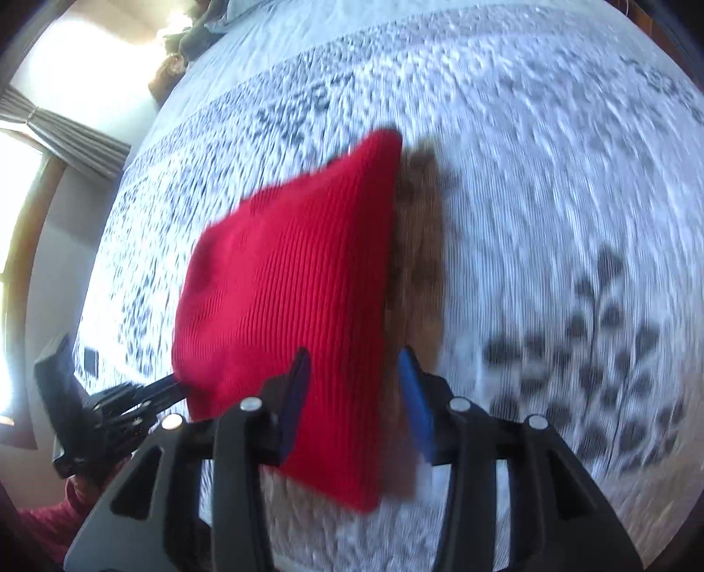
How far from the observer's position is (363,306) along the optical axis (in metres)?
0.15

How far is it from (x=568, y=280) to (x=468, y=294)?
2.93 inches

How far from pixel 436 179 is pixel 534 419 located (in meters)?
0.19

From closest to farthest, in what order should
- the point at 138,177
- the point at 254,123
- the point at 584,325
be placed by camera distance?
the point at 584,325 → the point at 254,123 → the point at 138,177

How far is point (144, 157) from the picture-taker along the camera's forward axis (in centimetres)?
63.2

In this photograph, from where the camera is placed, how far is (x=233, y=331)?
0.17 m

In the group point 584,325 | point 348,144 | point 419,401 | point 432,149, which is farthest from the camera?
point 348,144

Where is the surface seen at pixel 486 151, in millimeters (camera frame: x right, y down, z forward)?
(110, -116, 185)

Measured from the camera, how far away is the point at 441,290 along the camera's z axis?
0.591 feet

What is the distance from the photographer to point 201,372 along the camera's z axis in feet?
0.63

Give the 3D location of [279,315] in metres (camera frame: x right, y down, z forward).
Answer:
(-0.046, 0.015, 0.159)

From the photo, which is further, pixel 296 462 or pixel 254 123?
pixel 254 123

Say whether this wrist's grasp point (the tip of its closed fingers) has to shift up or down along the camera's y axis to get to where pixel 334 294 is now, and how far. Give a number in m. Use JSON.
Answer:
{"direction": "up", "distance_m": 0.034}

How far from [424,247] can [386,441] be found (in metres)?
0.14

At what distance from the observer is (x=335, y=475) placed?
140mm

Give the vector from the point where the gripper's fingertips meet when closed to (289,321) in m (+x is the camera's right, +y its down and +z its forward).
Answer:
(-0.039, -0.018, 0.027)

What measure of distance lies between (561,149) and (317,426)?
27.8 centimetres

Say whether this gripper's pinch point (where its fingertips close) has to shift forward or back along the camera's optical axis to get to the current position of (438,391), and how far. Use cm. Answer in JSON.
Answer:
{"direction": "back", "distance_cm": 4.6}

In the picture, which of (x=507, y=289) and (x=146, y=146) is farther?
(x=146, y=146)

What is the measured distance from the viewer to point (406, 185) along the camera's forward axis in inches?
8.56

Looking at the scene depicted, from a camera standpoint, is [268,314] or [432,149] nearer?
[268,314]

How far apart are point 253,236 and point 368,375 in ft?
0.46

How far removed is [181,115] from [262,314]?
33.77 inches

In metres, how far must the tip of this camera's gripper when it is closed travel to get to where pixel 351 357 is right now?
0.02

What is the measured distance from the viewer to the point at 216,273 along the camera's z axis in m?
0.23

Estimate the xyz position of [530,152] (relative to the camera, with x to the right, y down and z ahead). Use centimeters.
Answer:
(14.5, -11.4, 16.7)

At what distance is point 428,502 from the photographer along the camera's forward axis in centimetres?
14.5
